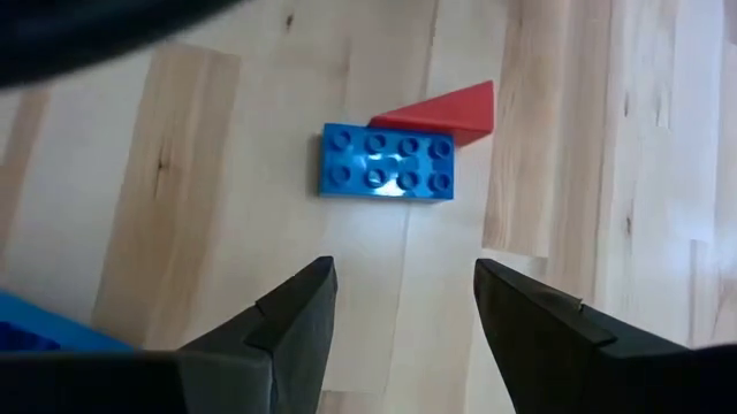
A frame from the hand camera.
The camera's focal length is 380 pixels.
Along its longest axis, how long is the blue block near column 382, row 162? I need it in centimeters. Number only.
6.4
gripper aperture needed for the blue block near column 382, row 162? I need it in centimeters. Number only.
3.2
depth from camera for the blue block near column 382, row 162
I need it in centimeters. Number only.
17.7
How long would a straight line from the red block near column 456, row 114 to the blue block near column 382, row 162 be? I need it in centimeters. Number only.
4.3
